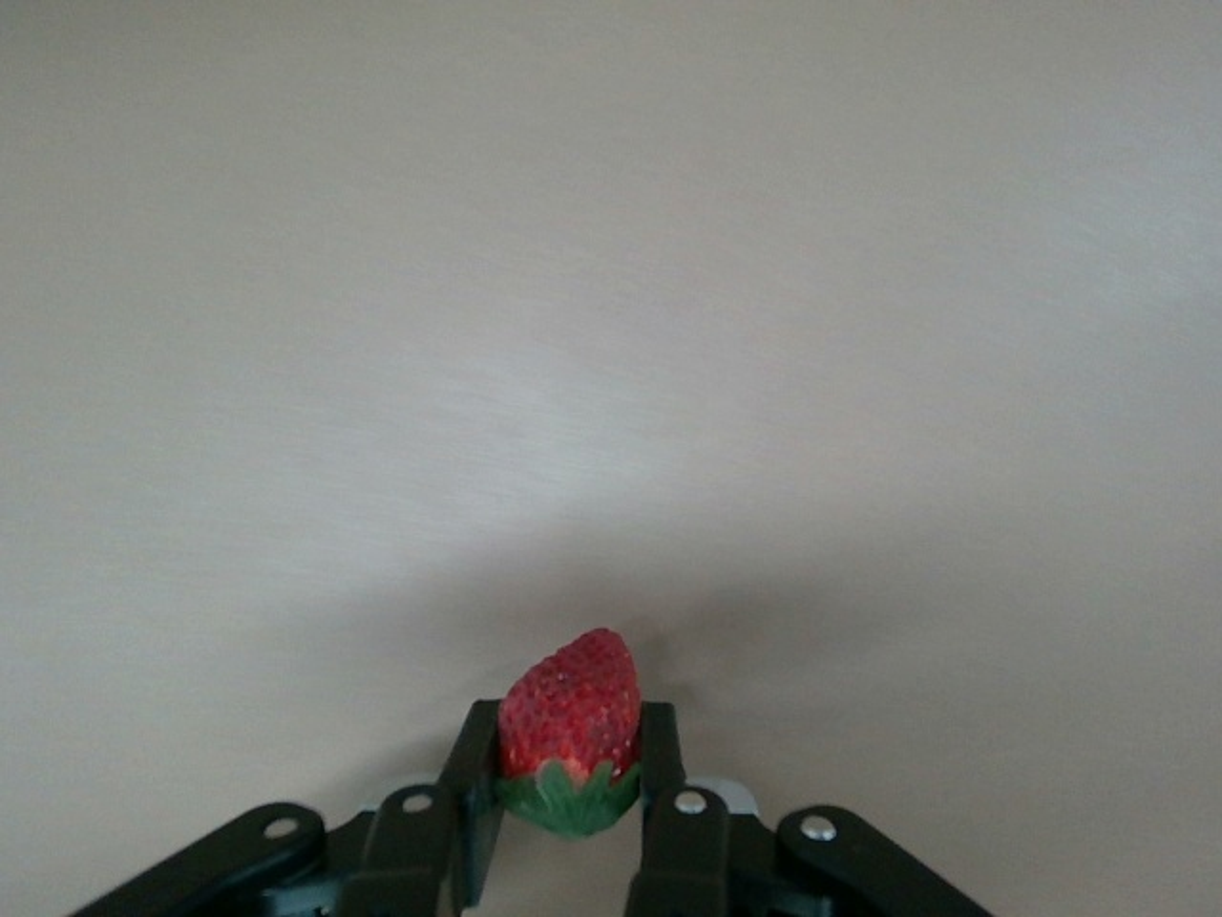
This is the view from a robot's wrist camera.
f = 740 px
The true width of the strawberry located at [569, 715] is 3 cm.
